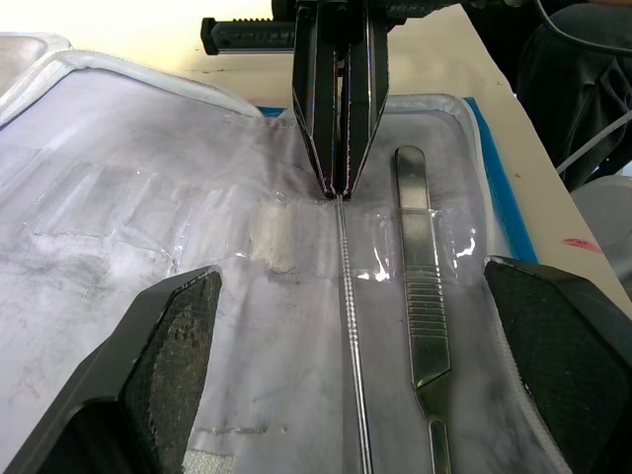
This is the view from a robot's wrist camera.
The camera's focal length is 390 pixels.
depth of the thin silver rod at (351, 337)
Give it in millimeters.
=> Approximately 94 millimeters.
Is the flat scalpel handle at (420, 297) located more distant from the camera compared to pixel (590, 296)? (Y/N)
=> Y.
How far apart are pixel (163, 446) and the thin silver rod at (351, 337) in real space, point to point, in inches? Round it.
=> Estimated: 2 inches.
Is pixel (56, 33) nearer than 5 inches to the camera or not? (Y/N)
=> N.
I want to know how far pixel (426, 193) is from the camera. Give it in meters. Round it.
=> Estimated at 0.13 meters.
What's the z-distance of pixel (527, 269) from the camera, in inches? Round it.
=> 3 inches.
